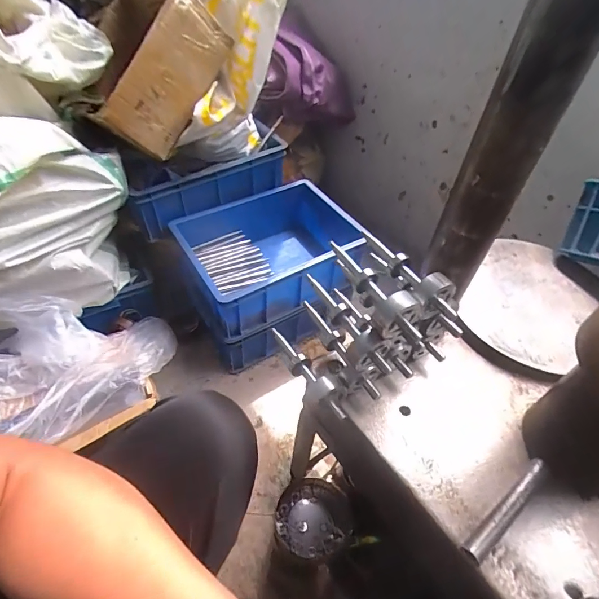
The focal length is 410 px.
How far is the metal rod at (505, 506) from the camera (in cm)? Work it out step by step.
Opposite edges: (542, 460), (469, 557)
True span ≈ 12.5 cm
Span in pixels = √((542 − 469)² + (557 − 460)²) = 121 px
Distance = focal length × true span / span in pixels = 410 × 12.5 / 121 = 42.4 cm
